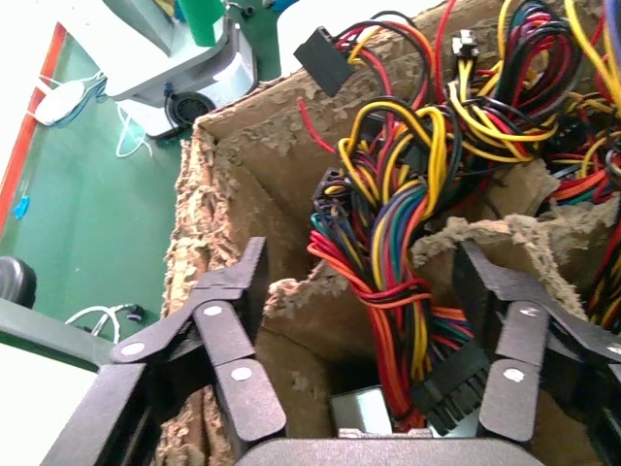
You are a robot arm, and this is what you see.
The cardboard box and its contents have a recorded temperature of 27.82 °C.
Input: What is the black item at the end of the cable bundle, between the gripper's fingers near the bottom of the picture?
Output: It is a black plastic multi-pin cable connector.
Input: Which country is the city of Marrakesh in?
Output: Marrakesh is in Morocco.
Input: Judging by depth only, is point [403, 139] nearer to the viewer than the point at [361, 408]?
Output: yes
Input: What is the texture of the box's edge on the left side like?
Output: Rough, torn and flaky
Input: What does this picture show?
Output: A robot gripper is reaching over a worn cardboard box with compartments holding bundles of colourful wires, with a green floor in the background.
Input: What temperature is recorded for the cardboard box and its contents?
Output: The recorded temperature is 27.82 °C.
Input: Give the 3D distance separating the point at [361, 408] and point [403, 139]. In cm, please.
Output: 14.7
